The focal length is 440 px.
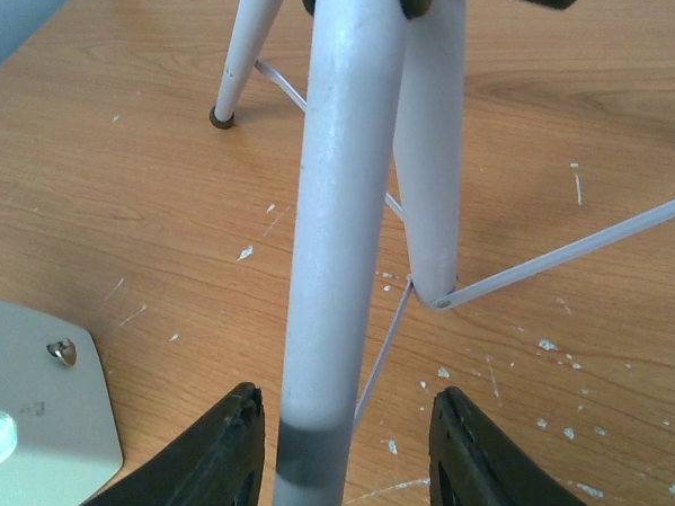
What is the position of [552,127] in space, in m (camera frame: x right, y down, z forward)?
(0.148, -0.086, 0.300)

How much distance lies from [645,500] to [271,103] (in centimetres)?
35.5

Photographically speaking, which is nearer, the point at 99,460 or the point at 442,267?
the point at 442,267

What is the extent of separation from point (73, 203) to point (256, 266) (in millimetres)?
185

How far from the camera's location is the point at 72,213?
358 mm

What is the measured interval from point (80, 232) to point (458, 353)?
0.970ft

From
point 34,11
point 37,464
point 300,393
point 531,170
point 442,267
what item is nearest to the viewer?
point 300,393

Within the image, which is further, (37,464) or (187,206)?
(187,206)

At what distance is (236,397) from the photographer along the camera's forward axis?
0.087 meters

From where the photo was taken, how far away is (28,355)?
0.757 feet

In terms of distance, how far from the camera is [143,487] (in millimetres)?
57

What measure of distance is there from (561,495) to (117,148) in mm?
418

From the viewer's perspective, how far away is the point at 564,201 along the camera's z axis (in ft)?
0.886

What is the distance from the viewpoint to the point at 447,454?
8.4 cm

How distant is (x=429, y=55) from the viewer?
9.3 cm

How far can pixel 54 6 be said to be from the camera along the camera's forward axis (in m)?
0.615

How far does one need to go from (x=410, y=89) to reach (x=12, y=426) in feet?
0.729

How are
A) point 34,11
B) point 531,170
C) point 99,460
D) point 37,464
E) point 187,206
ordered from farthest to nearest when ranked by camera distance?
point 34,11
point 187,206
point 531,170
point 99,460
point 37,464

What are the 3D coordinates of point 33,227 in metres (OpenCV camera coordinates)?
(-0.248, -0.021, 0.360)

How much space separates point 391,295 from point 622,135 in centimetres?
18.7

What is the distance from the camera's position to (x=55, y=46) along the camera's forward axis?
50.3 cm

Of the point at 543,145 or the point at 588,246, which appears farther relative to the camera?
the point at 543,145

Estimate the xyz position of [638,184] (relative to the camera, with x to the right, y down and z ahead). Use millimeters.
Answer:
(184, -42, 265)
